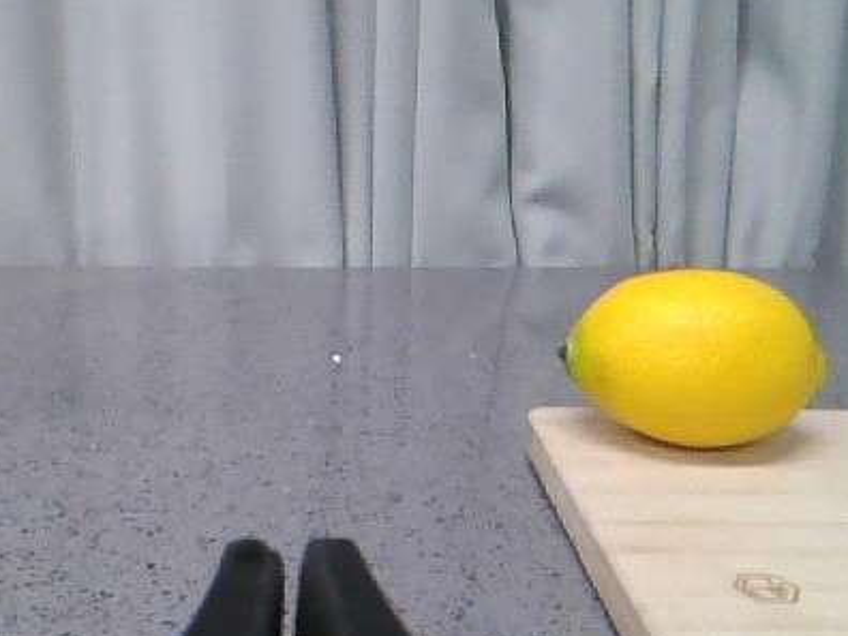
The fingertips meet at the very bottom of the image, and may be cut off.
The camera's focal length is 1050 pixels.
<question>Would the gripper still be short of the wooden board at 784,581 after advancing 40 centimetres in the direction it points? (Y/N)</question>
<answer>N</answer>
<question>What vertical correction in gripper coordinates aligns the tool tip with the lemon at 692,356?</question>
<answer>The TCP, moving up or down in the gripper frame to center on the lemon at 692,356, needs to go 0.071 metres down.</answer>
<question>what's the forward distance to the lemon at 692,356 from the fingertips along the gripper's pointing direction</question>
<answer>0.241 metres.</answer>
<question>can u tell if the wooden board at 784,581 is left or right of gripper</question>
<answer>From what I can see, right.</answer>
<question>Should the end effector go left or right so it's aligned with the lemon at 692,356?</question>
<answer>My answer: right.</answer>
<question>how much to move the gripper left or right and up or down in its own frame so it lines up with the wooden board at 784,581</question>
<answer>The gripper should go 0.145 metres right and 0.108 metres down.</answer>
